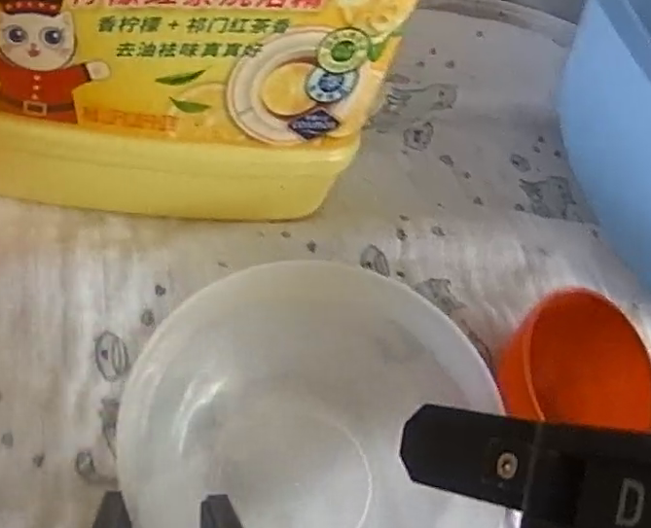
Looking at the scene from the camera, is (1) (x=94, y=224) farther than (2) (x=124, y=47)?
Yes

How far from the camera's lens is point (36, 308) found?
21.4cm

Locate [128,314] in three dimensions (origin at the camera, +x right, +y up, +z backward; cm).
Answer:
(-6.3, -1.6, -22.6)

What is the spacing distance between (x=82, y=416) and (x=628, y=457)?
15.8 centimetres

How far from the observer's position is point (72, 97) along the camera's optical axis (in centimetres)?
20.9

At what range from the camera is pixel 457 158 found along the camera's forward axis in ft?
1.075

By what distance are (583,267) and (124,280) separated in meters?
0.202

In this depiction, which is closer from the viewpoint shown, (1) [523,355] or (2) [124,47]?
(2) [124,47]

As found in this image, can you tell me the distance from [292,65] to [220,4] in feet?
0.105

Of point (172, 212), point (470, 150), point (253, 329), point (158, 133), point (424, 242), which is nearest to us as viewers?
point (253, 329)

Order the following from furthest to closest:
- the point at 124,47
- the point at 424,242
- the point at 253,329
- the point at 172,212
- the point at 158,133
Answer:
the point at 424,242, the point at 172,212, the point at 158,133, the point at 124,47, the point at 253,329

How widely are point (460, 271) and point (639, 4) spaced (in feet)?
0.775

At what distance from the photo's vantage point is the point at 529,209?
328 mm

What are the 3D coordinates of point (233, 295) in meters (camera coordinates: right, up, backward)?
(-0.022, -0.007, -0.172)

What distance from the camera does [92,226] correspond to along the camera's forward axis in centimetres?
24.1

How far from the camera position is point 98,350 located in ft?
0.704

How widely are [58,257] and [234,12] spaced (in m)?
0.099

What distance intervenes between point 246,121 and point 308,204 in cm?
5.4

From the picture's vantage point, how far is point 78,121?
21.6 cm

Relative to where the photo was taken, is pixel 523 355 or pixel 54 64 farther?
pixel 523 355

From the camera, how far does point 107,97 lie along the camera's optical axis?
0.211 metres

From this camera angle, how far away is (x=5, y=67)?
19.8 centimetres

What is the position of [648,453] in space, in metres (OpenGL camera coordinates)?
(0.044, -0.023, -0.087)
